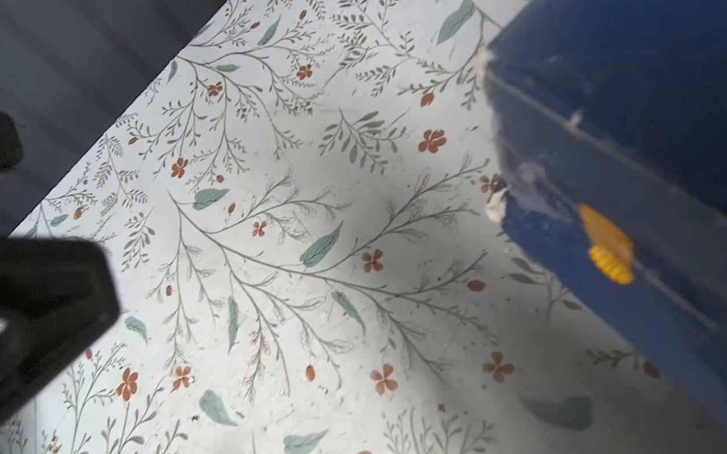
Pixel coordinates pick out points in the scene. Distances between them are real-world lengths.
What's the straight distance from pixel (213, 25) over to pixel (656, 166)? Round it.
About 41 cm

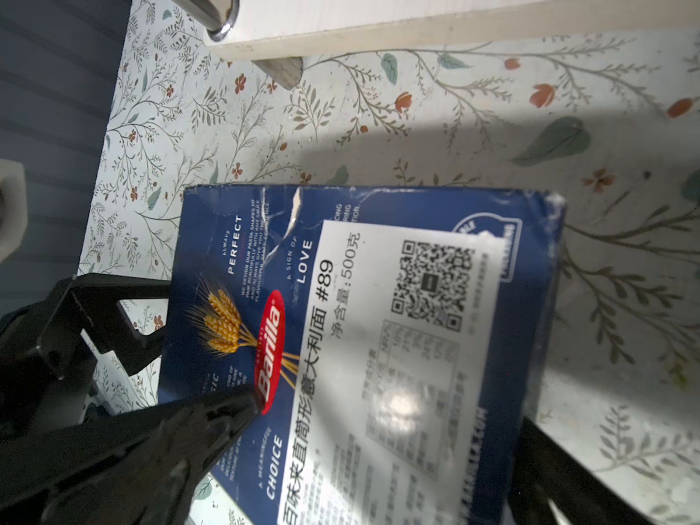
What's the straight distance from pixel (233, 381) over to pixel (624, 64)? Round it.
About 23 cm

